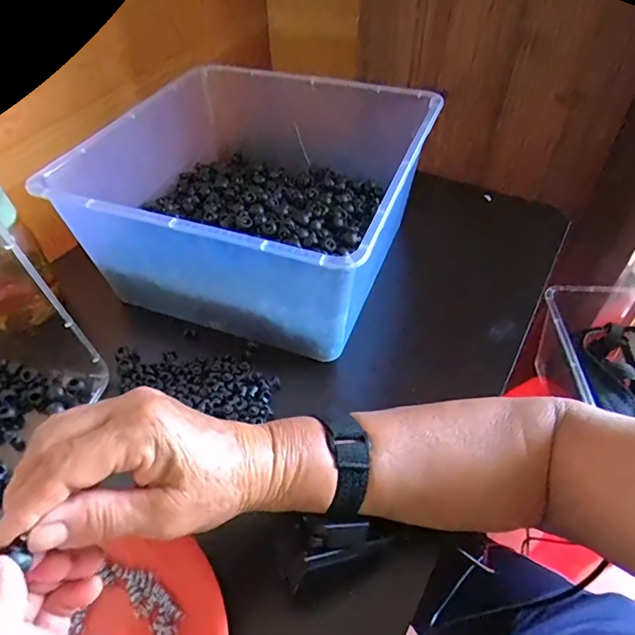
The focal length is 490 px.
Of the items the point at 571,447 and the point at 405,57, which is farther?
the point at 405,57

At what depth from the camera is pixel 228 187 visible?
22.01 inches

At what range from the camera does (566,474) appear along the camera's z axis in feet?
0.962

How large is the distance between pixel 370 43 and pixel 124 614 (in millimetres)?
698

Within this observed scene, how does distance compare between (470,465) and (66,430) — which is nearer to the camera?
(66,430)

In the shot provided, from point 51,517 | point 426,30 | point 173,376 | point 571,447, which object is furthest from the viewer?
point 426,30

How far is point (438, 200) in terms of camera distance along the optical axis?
69.7 cm

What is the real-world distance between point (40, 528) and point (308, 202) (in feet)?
1.351

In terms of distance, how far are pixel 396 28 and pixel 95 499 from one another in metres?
0.647

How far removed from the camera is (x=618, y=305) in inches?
32.33

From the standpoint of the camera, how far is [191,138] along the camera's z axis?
0.593 meters

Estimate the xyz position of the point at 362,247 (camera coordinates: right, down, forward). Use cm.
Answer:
(3.2, -5.0, 34.5)

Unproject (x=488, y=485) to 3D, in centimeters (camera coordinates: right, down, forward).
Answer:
(11.0, 10.8, 31.3)

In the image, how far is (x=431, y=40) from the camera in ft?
2.097

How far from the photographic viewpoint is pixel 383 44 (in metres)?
0.657

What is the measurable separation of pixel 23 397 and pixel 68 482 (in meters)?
0.243

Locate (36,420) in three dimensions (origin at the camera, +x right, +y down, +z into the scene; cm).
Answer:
(-24.3, 8.9, 42.1)

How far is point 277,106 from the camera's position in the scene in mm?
588

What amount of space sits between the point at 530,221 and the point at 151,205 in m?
0.466

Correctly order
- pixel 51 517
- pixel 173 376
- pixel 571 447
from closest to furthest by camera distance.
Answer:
pixel 51 517 < pixel 571 447 < pixel 173 376

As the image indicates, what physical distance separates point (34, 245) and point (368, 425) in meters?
0.378

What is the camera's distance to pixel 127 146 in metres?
0.505

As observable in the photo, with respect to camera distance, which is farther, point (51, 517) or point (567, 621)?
point (567, 621)
